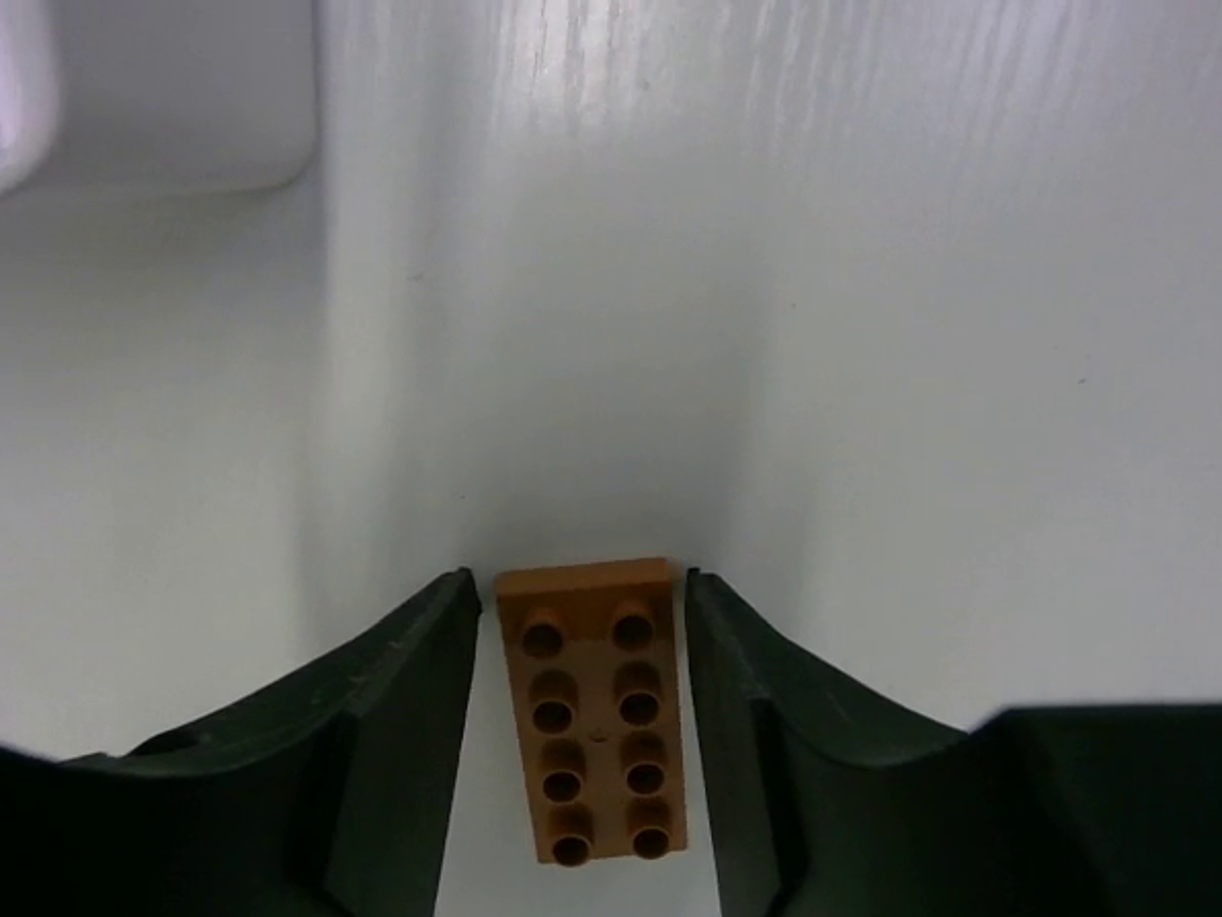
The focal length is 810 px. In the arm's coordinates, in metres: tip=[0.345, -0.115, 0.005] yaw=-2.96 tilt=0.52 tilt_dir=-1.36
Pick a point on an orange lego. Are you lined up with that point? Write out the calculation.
Orange lego: pixel (587, 626)
Spot straight below the gripper: (578, 593)
Error right in the image ≈ 0.002 m
Error up in the image ≈ -0.002 m
Image right, in the arm's axes = (cos(yaw), sin(yaw)) = (cos(-2.96), sin(-2.96)) = (-0.984, -0.181)
Image up, in the arm's axes = (-sin(yaw), cos(yaw)) = (0.181, -0.984)
Move = error right * image right + error up * image up = 0.002 * (-0.984, -0.181) + (-0.002) * (0.181, -0.984) = (-0.002, 0.002) m
Target = tip + move = (0.345, -0.115) + (-0.002, 0.002) = (0.343, -0.113) m
Distance to move = sqrt((-0.002)^2 + 0.002^2) = 0.003 m
Lined up (within 0.02 m)? 0.003 < 0.02, so yes
